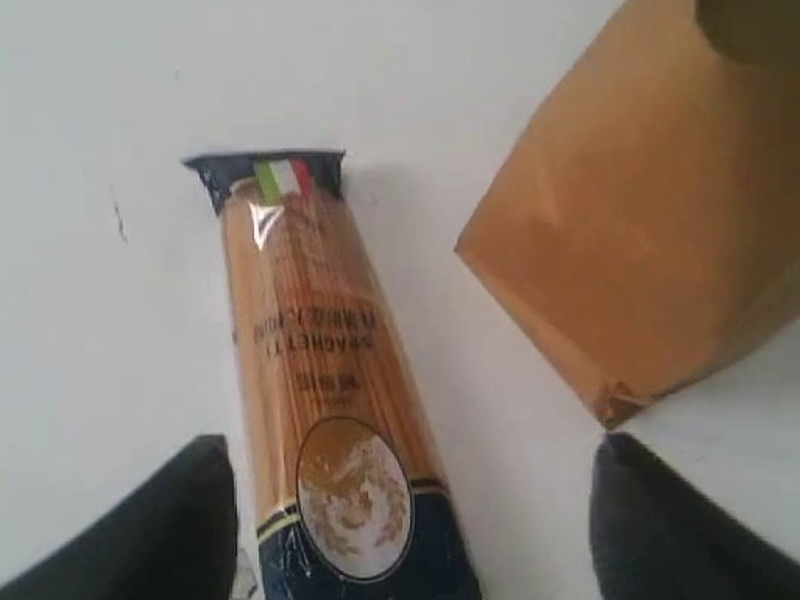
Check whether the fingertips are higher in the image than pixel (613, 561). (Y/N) Y
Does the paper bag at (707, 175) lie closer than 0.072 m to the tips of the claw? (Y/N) N
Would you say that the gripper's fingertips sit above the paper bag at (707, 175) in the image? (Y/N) N
